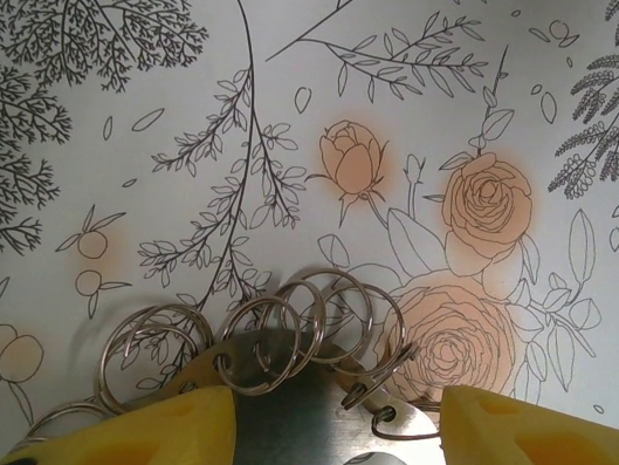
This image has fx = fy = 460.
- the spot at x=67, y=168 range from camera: 112 mm
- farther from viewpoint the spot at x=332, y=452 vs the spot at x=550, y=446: the spot at x=332, y=452
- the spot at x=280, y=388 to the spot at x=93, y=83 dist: 88 mm
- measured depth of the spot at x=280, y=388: 112 mm
